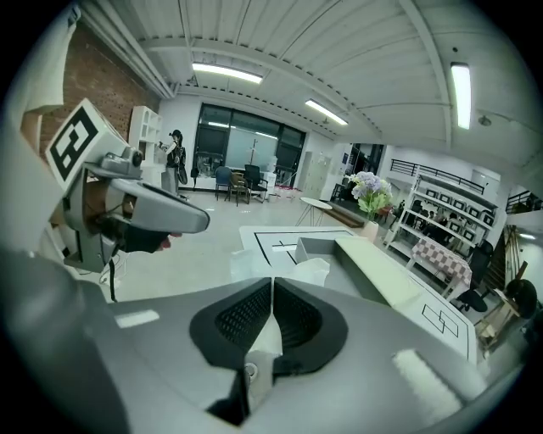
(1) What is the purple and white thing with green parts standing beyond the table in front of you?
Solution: It is a bouquet of flowers in a vase.
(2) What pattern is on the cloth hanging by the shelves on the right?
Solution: The cloth has a checkered pattern.
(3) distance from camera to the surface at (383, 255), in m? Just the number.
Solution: 0.293
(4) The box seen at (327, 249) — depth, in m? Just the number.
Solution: 0.371
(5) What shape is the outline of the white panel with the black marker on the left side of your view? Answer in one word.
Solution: Square
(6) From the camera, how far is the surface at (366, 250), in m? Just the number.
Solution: 0.306
